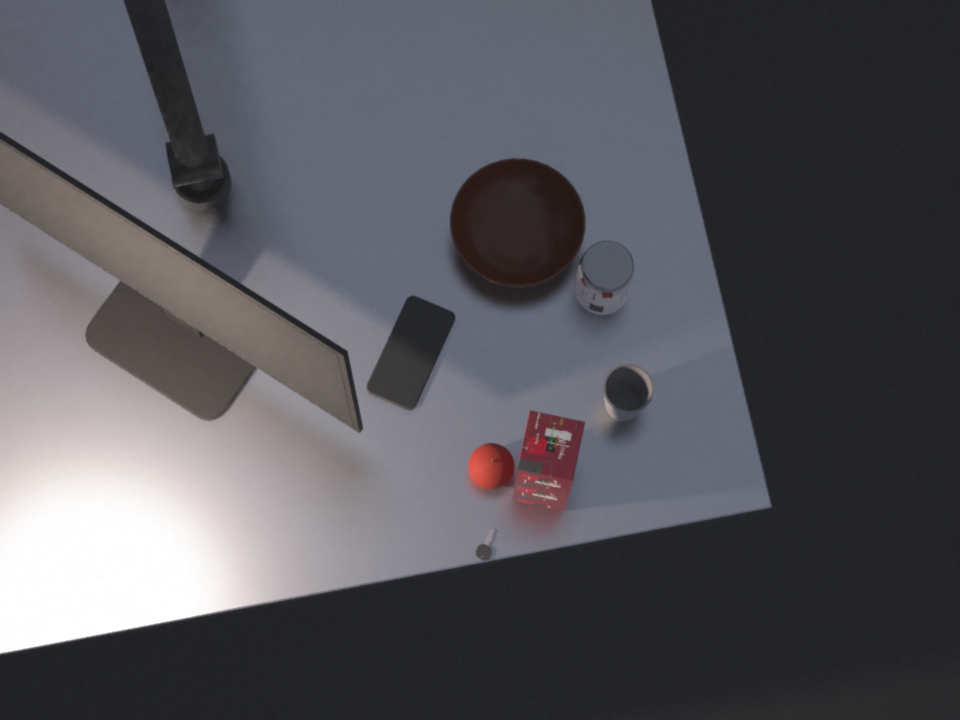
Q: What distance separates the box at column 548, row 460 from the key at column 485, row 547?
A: 0.7 ft
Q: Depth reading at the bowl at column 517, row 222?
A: 8.4 ft
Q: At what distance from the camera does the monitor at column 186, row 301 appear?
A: 7.5 ft
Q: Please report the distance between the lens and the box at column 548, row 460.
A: 7.5 ft
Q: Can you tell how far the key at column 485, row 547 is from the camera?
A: 8.0 ft
